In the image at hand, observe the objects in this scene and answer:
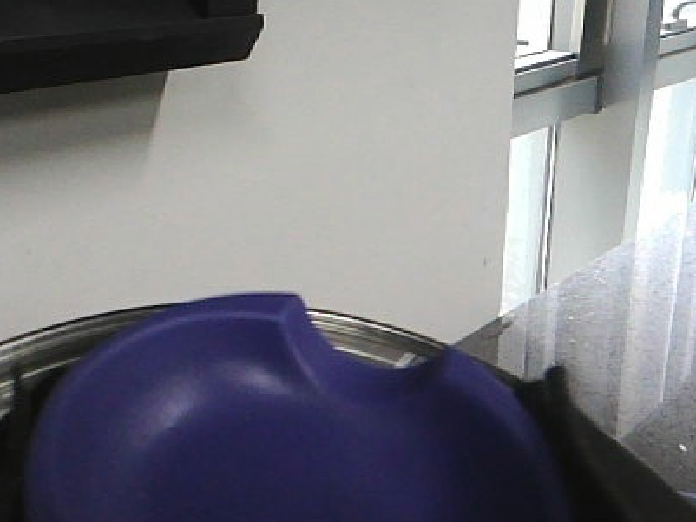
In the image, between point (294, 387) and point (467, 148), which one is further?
point (467, 148)

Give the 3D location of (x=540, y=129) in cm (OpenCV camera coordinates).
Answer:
(35.3, -24.3, 157.7)

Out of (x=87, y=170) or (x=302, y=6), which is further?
(x=302, y=6)

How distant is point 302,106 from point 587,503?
0.498 meters

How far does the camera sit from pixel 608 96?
66.83 inches

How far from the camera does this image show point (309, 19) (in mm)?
551

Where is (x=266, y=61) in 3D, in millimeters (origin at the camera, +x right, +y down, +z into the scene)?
(-52, -126, 532)

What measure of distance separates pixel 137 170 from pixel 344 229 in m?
0.198

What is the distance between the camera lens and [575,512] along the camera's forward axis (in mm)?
92

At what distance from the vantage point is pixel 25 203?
0.427 m

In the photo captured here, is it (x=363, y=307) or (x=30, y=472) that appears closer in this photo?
(x=30, y=472)

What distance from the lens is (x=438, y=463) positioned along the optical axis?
9.9cm

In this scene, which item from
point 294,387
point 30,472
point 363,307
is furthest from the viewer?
point 363,307

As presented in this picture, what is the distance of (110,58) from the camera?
36.6cm

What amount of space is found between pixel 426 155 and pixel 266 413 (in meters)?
0.600

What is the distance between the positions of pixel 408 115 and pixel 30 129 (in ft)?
1.050

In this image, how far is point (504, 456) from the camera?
0.097 m

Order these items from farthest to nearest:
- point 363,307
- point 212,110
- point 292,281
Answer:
point 363,307 > point 292,281 > point 212,110

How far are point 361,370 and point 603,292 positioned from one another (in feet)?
2.731

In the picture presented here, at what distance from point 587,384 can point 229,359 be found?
667 millimetres

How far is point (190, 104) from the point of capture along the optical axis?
0.495 meters

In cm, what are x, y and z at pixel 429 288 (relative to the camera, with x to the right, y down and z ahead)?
(7.0, 2.3, 74.4)

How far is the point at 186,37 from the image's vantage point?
0.391 m
